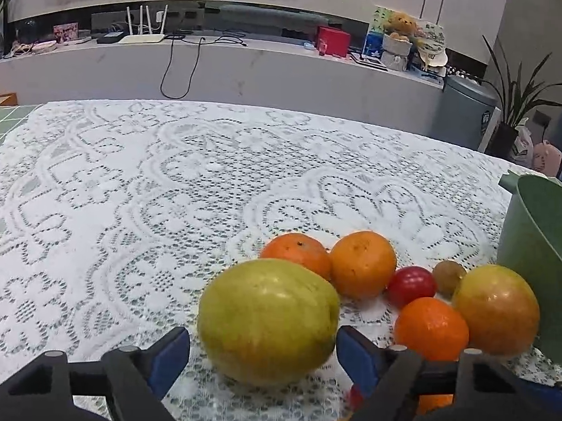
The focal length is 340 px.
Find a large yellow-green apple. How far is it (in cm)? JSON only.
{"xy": [266, 322], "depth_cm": 14.0}
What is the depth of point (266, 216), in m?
0.279
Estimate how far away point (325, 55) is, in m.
1.322
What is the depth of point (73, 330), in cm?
18.1
